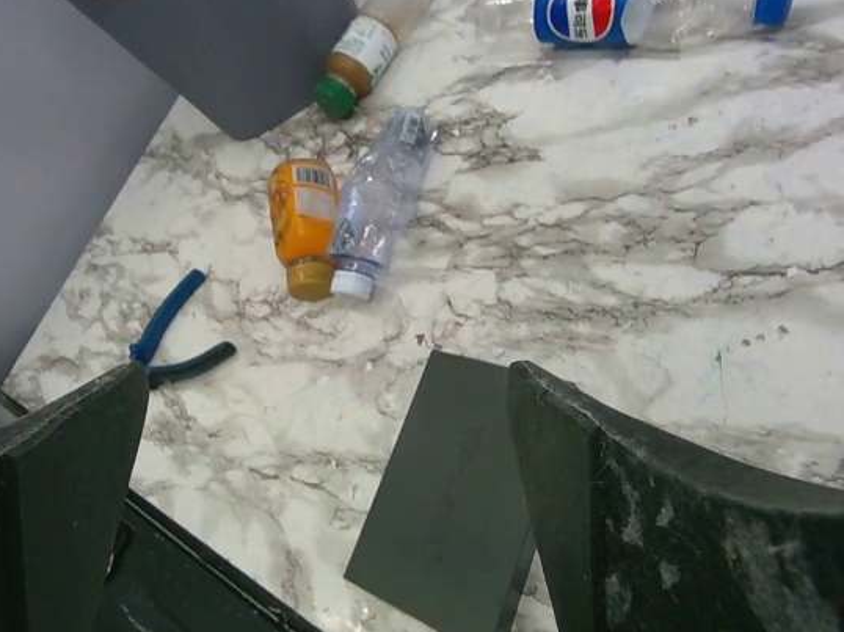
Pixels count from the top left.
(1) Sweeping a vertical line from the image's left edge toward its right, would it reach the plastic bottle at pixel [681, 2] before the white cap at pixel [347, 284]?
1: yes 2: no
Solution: 2
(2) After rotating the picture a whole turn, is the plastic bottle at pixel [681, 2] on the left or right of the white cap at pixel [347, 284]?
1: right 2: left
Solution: 1
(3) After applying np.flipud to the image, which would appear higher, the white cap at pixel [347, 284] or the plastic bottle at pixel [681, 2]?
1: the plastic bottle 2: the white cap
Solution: 2
